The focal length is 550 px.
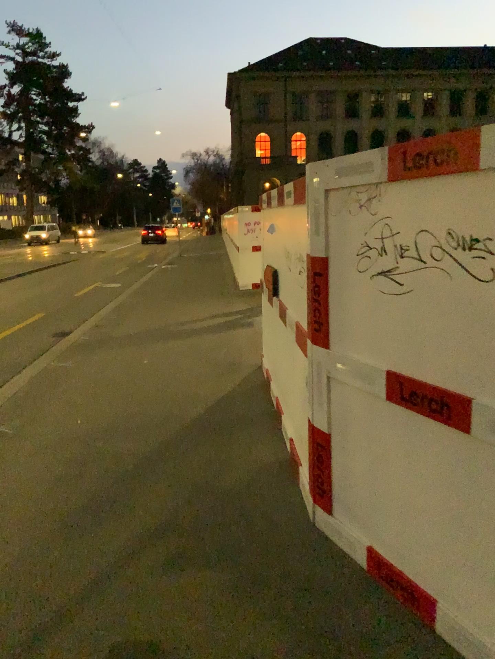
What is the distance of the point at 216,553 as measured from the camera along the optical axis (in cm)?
307

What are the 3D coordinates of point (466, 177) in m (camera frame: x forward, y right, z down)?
(2.00, 0.81, -0.53)

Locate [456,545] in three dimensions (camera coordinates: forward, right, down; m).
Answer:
(2.28, 0.87, 0.93)

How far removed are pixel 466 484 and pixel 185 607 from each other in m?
1.46

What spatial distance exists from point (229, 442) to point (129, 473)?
0.91 metres

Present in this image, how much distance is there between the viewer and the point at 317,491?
3.21 meters

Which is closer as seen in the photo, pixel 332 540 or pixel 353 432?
pixel 353 432

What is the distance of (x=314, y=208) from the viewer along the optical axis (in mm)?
2967

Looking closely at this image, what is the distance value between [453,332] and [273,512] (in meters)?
1.87

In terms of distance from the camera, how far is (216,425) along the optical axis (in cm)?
498

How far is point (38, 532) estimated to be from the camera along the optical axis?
131 inches

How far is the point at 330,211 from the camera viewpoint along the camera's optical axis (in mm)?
2861

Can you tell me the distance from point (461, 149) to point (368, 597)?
2.11m

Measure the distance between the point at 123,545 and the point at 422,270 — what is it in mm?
2278

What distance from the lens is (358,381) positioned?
2.79 meters

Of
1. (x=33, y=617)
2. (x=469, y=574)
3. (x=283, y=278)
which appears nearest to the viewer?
(x=469, y=574)

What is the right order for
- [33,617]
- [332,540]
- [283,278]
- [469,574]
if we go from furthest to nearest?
[283,278] > [332,540] > [33,617] > [469,574]

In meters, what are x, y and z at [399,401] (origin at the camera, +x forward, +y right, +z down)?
(2.50, 0.70, 0.36)

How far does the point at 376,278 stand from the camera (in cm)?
257

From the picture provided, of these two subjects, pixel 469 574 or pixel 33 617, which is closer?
pixel 469 574

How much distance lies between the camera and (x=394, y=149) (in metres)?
2.34

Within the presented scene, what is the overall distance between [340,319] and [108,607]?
6.05 ft
